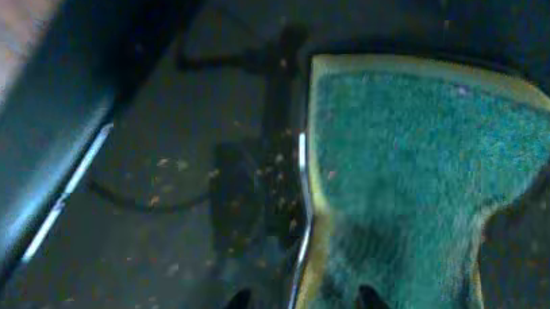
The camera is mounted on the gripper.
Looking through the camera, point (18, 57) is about 5.3 inches away.
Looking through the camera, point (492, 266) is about 5.0 inches away.
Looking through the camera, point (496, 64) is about 4.5 inches away.
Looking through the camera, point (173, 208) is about 5.3 inches away.
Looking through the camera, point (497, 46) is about 4.6 inches away.
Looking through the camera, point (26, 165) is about 5.2 inches away.
